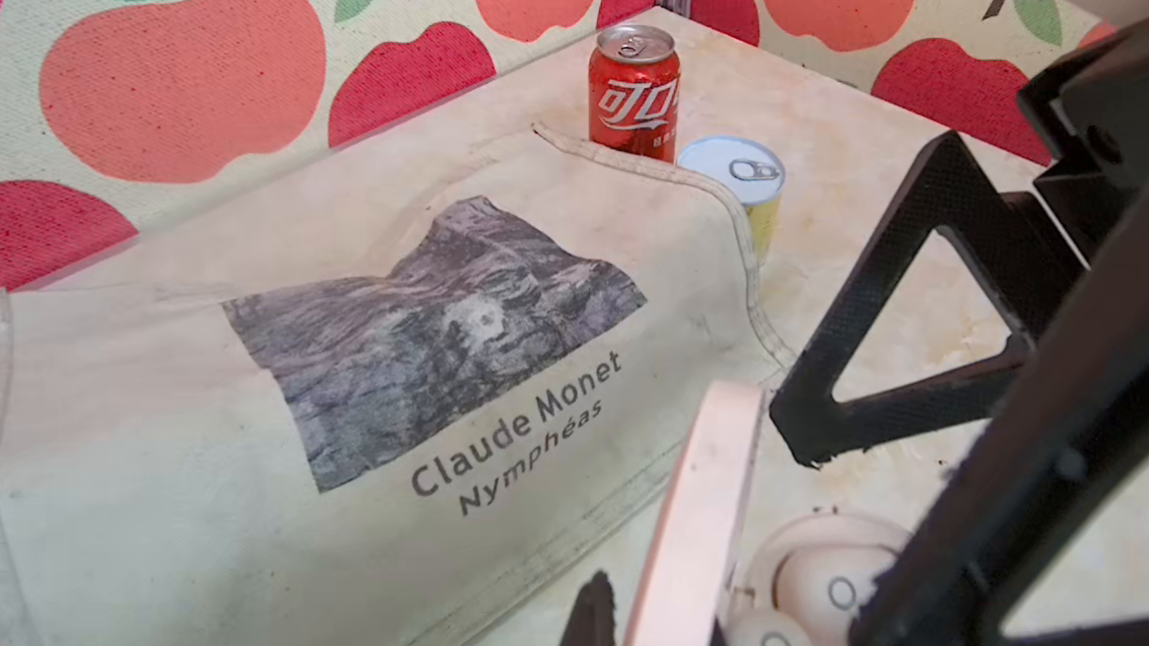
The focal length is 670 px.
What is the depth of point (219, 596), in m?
0.231
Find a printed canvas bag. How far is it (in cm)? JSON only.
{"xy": [212, 432], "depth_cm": 24.9}
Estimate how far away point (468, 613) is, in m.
0.289
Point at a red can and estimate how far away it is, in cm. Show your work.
Position in the image: (632, 90)
Opposite edges: (588, 90), (678, 95)
Size in pixels = √((678 - 588)² + (95 - 90)²) = 90 px
Real size ≈ 6.2 cm
Depth = focal length · real size / size in pixels = 670 · 6.2 / 90 = 46.2 cm
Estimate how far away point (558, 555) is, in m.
0.314
